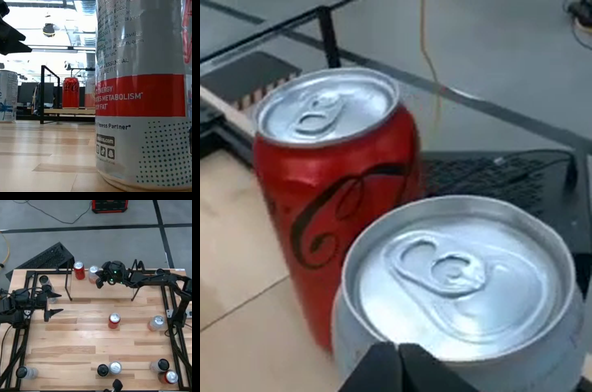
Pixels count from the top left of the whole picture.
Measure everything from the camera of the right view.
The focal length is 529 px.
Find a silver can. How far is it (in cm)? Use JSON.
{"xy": [459, 313], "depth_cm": 12.5}
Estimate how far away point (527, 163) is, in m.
0.833
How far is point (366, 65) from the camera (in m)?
2.496
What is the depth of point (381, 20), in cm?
285.0
